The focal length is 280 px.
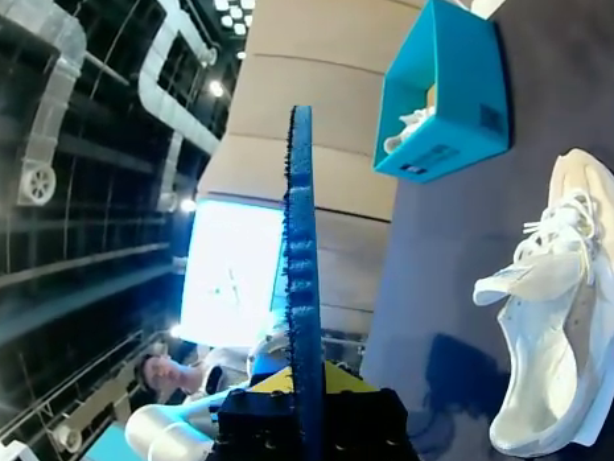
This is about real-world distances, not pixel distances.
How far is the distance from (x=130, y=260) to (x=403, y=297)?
644.5 cm

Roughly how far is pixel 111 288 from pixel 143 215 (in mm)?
1810

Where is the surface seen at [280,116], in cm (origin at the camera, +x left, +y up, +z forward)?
(23.0, 99.1, 227.4)

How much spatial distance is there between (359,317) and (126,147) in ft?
17.751

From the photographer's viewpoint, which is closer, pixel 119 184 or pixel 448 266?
pixel 448 266

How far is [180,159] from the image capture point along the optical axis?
6.185 meters

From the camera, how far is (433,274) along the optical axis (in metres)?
0.549

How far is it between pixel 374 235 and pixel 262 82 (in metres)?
1.658

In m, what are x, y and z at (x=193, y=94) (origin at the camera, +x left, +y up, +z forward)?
(2.695, 3.321, 5.720)

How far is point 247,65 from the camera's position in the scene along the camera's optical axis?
2212 millimetres

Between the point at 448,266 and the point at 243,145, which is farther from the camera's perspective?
the point at 243,145

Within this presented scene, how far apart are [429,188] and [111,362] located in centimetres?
735.9

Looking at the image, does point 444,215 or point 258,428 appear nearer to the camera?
point 258,428

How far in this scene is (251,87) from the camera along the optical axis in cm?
224.6

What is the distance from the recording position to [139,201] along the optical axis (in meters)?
5.442

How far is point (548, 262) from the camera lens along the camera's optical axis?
133mm

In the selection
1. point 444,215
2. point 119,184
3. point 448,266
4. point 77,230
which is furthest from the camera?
point 119,184

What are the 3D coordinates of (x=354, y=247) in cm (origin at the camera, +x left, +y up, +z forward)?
(-35.3, -12.5, 204.7)

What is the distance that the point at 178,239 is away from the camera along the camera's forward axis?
21.351ft

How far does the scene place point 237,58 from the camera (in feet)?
18.110

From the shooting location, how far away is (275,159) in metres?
2.169

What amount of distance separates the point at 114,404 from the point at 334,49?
8163mm

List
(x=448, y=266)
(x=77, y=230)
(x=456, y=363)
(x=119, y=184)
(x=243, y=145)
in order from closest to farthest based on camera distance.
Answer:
1. (x=456, y=363)
2. (x=448, y=266)
3. (x=243, y=145)
4. (x=77, y=230)
5. (x=119, y=184)
